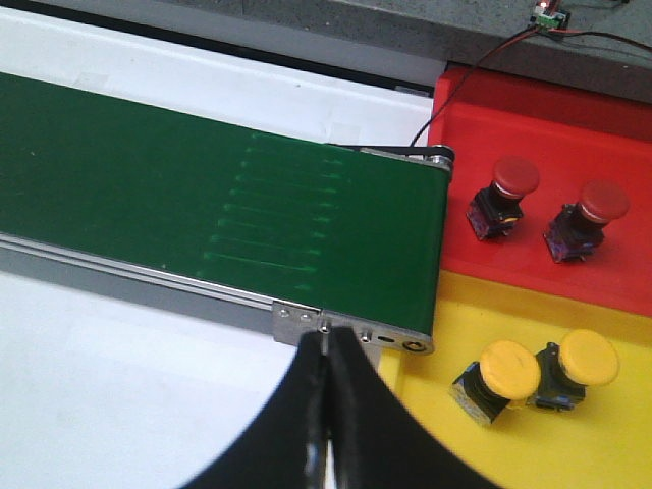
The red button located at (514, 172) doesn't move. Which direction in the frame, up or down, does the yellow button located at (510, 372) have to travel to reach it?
up
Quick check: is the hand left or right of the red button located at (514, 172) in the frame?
left
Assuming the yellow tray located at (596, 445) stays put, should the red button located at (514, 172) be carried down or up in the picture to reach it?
down
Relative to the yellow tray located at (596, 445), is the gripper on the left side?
Yes
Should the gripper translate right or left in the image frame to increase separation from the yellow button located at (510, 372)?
left
